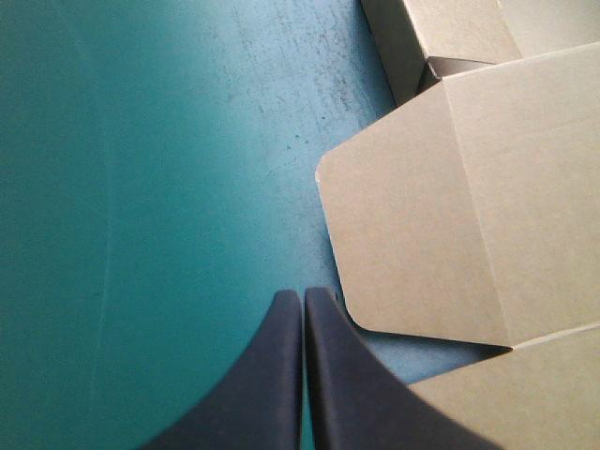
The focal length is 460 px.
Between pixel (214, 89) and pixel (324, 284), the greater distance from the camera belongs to pixel (214, 89).
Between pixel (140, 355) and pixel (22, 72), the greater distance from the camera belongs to pixel (22, 72).
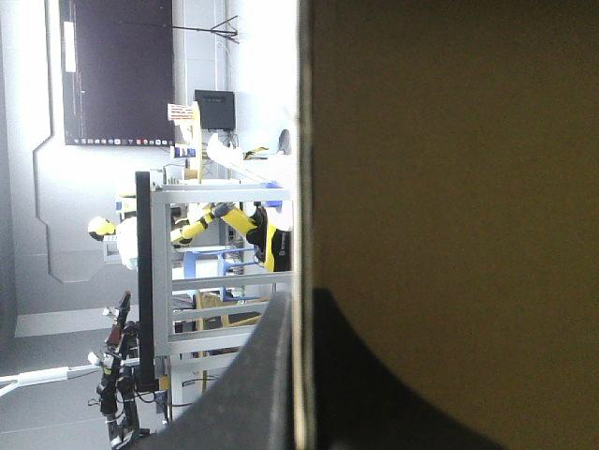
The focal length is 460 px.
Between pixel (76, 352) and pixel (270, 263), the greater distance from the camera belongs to pixel (76, 352).
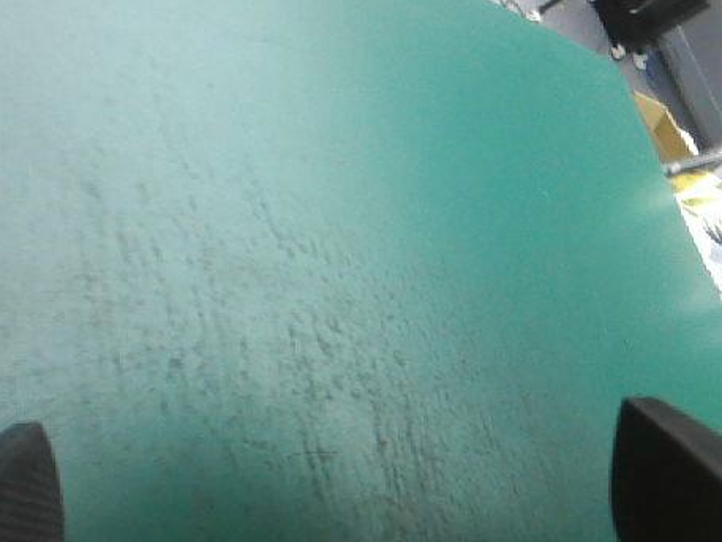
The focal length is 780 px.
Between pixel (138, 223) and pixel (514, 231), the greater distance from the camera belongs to pixel (514, 231).
